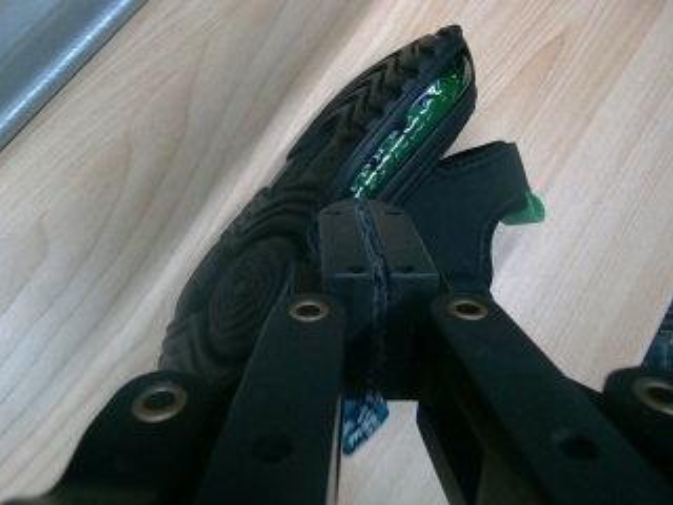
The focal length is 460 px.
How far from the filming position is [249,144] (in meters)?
0.209

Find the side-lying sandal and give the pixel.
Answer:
(324,211)

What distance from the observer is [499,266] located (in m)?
0.218

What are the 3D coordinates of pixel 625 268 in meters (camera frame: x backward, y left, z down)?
(-0.230, -0.145, 0.008)

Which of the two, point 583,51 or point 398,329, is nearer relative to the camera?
point 398,329

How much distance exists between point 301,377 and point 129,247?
154mm

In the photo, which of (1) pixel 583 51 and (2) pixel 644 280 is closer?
(2) pixel 644 280

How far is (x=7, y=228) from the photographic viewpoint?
185 millimetres

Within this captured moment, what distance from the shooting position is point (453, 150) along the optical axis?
22.6 centimetres

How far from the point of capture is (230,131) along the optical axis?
0.684ft

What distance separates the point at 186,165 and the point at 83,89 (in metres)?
0.058

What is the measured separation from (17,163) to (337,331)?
0.186 m

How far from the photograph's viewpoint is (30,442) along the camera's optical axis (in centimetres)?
17.2

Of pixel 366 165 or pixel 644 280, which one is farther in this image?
pixel 644 280

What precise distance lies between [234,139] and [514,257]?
0.469 ft

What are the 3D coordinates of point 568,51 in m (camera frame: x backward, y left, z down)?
(-0.249, -0.126, -0.109)

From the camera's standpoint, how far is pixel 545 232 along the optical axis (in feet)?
0.741

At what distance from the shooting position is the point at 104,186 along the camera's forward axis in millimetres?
195
